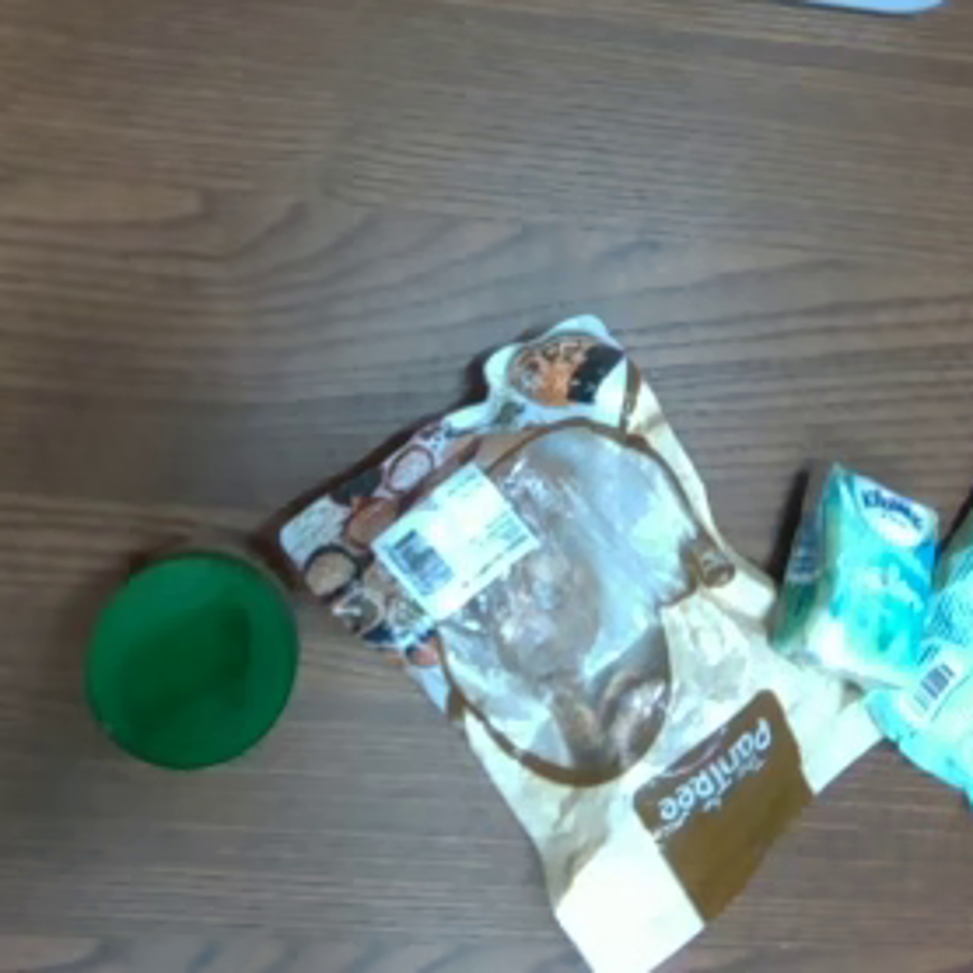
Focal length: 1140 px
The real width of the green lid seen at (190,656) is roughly 6.5cm.
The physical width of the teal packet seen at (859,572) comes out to 5.2cm.
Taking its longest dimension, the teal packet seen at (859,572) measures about 7.4cm.
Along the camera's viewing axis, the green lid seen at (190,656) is 35.6cm out.
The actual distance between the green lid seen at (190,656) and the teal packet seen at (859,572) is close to 24.7cm.
